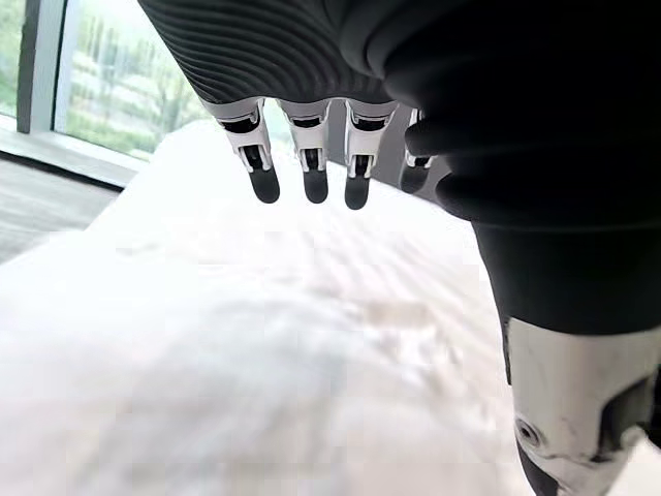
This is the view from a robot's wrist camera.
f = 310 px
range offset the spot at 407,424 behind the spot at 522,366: 4.6 inches
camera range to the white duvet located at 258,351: 7.6 inches
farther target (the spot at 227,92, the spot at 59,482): the spot at 59,482
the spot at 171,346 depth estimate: 6.9 inches
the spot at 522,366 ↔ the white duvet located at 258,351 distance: 6.0 inches
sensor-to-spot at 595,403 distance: 2.7 inches
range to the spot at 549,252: 2.4 inches
